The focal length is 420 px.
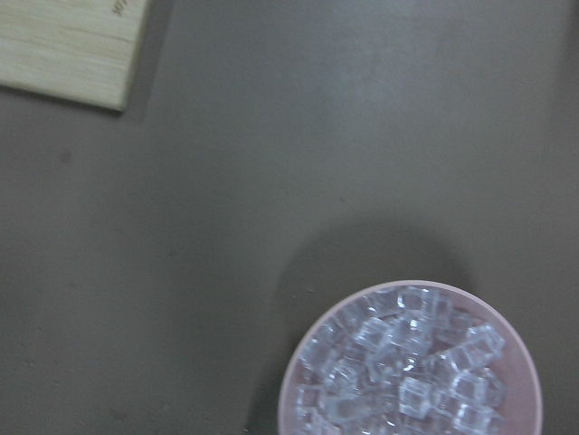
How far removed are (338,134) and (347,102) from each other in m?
0.03

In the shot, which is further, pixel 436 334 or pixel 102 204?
pixel 102 204

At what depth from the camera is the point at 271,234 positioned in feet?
1.33

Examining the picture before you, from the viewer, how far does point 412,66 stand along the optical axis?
418mm

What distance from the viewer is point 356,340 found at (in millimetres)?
340

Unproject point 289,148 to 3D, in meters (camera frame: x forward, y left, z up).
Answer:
(0.411, 0.002, 0.067)

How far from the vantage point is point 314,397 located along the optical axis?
1.152 ft

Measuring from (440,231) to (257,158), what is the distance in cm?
19.4

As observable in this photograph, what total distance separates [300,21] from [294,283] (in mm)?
259

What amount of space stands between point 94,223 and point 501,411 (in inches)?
15.72

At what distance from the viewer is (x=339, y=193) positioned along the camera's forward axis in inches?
16.17

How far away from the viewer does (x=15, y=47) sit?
39.2 centimetres

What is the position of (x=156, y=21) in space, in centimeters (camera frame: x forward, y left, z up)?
(41.2, 13.2, 19.2)

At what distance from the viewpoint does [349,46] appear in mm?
417

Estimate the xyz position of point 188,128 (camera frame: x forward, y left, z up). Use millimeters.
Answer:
(409, 100, 86)

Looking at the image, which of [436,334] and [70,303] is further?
[70,303]

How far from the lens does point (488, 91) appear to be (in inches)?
16.50

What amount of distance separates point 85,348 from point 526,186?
0.46 m

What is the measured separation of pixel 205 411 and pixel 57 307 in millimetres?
173

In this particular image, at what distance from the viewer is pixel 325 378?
1.153 feet
